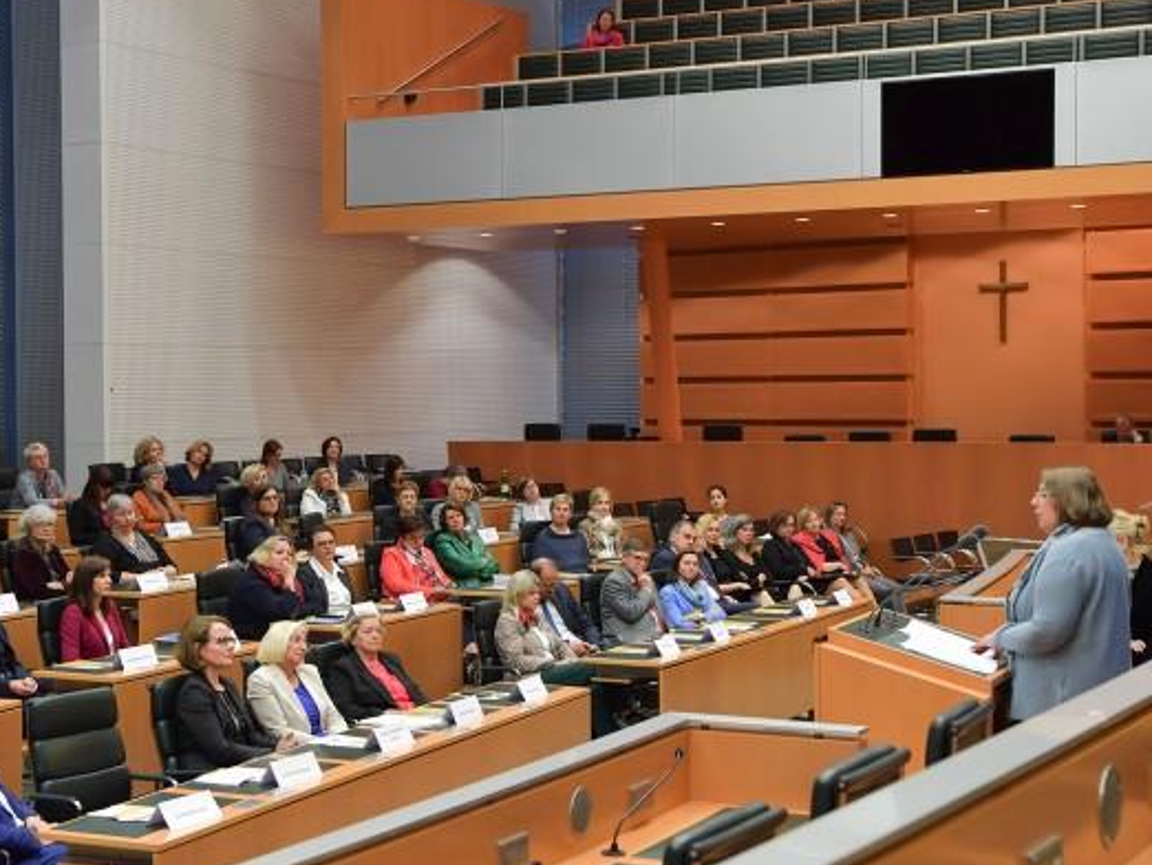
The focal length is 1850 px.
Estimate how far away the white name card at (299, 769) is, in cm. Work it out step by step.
Endpoints: (271, 776), (319, 763)
Actual span ≈ 14.5 cm
Apparent span = √((319 - 271)² + (776 - 763)²) = 50 px
Distance = focal length × actual span / apparent span = 1850 × 14.5 / 50 = 536.5 cm
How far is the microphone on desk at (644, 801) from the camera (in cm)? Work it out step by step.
Endpoints: (678, 747), (607, 856)
Actual span ≈ 30.9 cm
Apparent span = √((678 - 607)² + (856 - 747)²) = 130 px
Distance = focal length × actual span / apparent span = 1850 × 30.9 / 130 = 439.7 cm
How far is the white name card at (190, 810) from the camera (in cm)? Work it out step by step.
Endpoints: (162, 820), (219, 805)
Actual span ≈ 15.6 cm
Apparent span = √((219 - 162)² + (820 - 805)²) = 59 px
Distance = focal length × actual span / apparent span = 1850 × 15.6 / 59 = 489.2 cm
